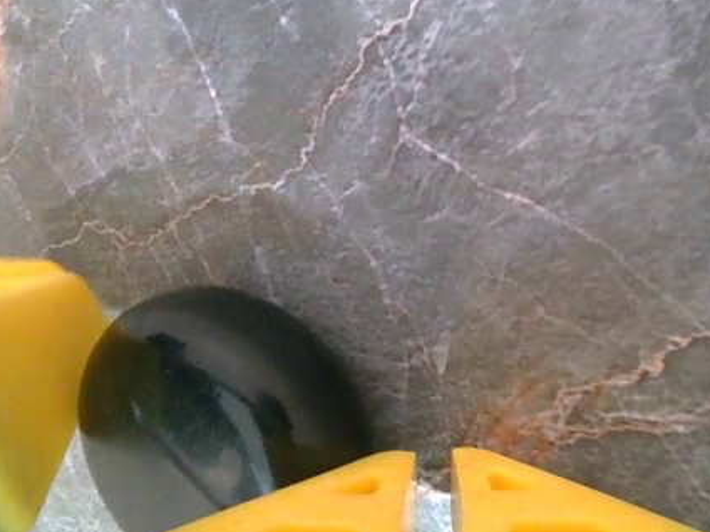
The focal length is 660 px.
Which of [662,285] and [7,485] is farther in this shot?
[7,485]

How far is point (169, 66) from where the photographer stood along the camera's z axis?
102 millimetres

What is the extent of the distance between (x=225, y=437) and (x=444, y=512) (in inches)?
1.38

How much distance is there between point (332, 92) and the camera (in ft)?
0.287

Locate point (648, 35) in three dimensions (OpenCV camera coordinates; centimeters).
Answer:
(3.1, -2.4, 6.4)

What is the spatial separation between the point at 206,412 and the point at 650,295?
0.189 feet

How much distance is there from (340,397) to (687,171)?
54 millimetres

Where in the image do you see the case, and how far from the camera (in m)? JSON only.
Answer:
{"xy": [210, 404], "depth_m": 0.089}

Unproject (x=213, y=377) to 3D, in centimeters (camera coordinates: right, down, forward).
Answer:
(-1.8, 1.4, 8.8)

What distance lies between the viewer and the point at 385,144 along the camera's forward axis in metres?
0.085

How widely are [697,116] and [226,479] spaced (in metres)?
0.073

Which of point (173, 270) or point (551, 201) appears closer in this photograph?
point (551, 201)

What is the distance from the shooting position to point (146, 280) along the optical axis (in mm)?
120

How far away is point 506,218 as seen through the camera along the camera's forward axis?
0.259 ft

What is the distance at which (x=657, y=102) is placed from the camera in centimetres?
6.5

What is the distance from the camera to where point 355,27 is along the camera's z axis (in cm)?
8.3

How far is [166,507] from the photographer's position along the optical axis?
0.323 ft

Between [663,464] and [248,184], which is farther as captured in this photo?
[248,184]
